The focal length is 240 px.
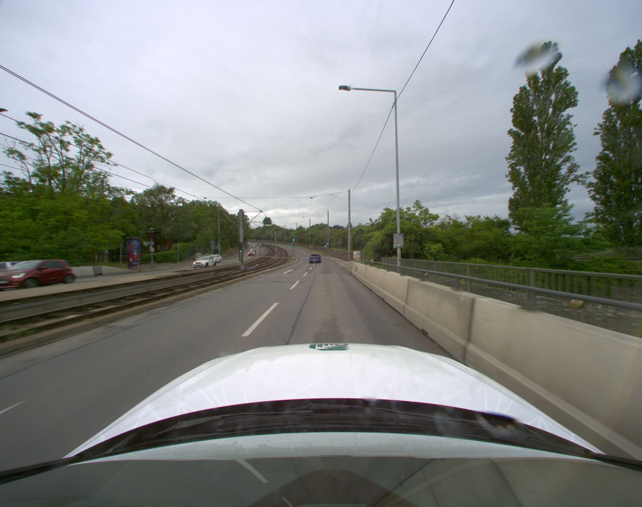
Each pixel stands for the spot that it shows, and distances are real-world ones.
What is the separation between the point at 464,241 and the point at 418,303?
24.6 meters

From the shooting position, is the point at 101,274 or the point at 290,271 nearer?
the point at 290,271

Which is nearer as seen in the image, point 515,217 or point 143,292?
point 143,292

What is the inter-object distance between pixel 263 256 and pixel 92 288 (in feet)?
155

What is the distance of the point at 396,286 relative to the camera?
675cm

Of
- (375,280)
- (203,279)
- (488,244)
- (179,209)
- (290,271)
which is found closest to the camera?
(375,280)

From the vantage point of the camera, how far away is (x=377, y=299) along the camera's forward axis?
7.66 m

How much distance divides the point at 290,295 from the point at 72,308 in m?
6.40

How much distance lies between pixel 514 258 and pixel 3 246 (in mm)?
48068

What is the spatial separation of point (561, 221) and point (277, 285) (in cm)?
2455

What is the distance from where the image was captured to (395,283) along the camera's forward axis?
6.81 metres

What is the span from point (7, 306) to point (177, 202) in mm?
56823

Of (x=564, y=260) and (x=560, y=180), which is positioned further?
(x=560, y=180)

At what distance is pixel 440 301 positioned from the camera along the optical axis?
4.15 m

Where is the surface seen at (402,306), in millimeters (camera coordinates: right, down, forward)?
(1914, 1320, 5956)

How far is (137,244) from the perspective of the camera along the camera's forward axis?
103 ft

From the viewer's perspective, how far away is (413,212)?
72.8ft

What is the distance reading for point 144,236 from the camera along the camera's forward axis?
50.8 metres

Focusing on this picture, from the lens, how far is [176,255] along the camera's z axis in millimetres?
50247

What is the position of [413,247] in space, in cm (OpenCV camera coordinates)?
(747, -39, 2050)

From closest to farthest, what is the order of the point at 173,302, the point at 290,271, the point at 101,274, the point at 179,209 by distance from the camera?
1. the point at 173,302
2. the point at 290,271
3. the point at 101,274
4. the point at 179,209

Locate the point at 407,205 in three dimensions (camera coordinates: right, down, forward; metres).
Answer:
(7.85, -4.38, 22.99)

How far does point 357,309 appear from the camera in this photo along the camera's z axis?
21.4 feet
